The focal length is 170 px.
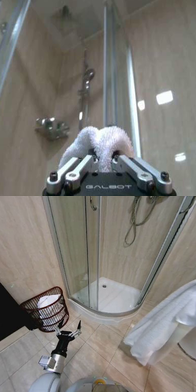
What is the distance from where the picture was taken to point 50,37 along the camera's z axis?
184.5cm

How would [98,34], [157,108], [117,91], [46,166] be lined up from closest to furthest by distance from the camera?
[117,91], [157,108], [46,166], [98,34]

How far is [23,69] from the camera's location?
4.719 ft

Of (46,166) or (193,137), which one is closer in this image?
(193,137)

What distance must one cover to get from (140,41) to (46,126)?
105.3 cm

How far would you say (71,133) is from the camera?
1.499 metres

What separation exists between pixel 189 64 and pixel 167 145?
0.504m

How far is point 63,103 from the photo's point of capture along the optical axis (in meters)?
1.722

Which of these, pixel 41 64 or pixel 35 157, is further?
pixel 41 64

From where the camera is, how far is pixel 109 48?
3.601 feet

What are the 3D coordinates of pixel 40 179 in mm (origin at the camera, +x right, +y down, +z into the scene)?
(-494, 517, 1405)

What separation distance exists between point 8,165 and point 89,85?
34.08 inches

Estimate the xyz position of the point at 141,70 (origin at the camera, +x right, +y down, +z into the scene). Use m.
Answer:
(0.369, -0.180, 1.432)

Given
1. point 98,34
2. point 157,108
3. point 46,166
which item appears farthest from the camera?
point 98,34

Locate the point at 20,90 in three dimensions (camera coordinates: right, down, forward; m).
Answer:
(-0.651, -0.047, 1.375)

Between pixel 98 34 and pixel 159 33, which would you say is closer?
pixel 159 33

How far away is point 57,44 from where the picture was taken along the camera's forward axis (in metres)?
1.938

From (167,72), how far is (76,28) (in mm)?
860

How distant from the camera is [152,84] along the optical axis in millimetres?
1330

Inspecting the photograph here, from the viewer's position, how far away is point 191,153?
1014 millimetres

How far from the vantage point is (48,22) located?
1728mm

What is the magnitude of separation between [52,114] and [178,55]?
121.9 centimetres

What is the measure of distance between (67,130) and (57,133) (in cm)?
9.4
